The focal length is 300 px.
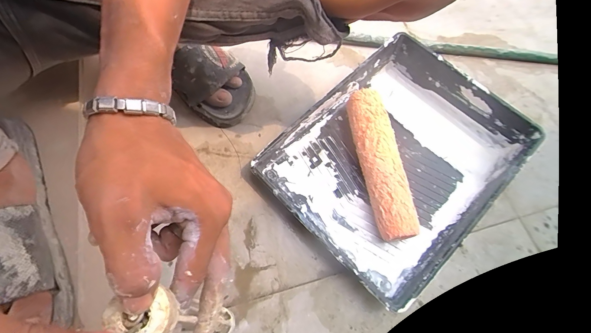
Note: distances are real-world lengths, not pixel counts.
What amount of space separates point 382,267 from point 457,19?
65.3 cm

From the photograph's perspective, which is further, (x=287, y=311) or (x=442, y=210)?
(x=442, y=210)

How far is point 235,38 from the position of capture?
0.338 metres

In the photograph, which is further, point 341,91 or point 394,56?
point 394,56

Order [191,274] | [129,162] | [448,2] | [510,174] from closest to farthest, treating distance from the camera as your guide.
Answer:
[129,162], [191,274], [448,2], [510,174]

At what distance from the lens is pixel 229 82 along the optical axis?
0.515 meters

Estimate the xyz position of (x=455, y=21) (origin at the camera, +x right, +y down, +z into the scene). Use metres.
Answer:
(0.394, -0.357, 0.737)

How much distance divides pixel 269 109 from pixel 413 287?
1.160ft

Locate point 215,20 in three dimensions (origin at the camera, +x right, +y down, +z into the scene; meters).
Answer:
(-0.072, -0.131, 0.268)

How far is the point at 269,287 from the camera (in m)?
0.406

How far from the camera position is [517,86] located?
2.061ft

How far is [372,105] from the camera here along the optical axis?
457mm

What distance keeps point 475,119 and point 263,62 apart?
1.316 ft

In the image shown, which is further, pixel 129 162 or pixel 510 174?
pixel 510 174

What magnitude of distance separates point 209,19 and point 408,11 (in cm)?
19.3

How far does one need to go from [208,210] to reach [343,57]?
1.611 feet

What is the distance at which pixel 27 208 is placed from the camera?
28.5 cm

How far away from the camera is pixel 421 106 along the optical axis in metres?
0.567

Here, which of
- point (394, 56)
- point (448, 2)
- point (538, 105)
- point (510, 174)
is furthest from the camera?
point (538, 105)

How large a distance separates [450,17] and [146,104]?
2.628 ft

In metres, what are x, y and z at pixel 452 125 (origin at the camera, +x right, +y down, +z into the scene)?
(0.292, -0.075, 0.554)

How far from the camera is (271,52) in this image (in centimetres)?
34.7

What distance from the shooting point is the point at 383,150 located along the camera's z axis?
430 millimetres
